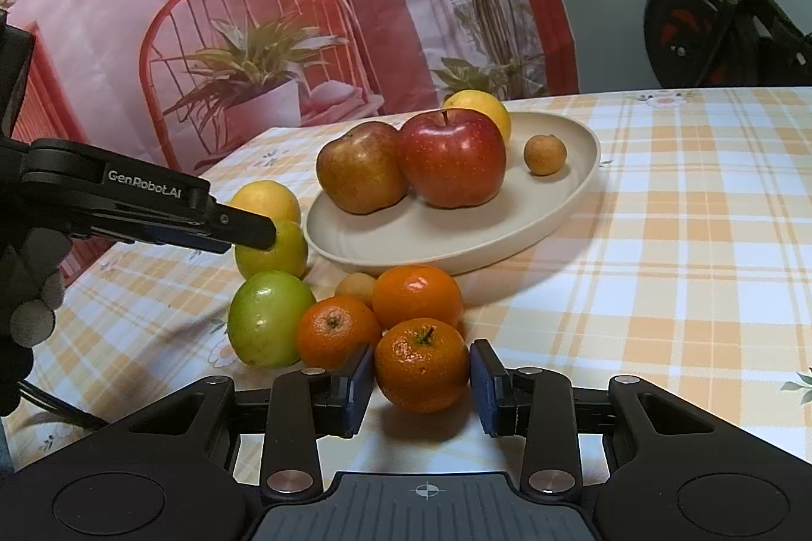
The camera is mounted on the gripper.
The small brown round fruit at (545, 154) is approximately 1.2 inches in width.
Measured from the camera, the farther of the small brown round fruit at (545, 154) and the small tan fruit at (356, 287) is the small brown round fruit.
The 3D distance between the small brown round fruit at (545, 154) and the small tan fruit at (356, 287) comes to 5.9 inches.
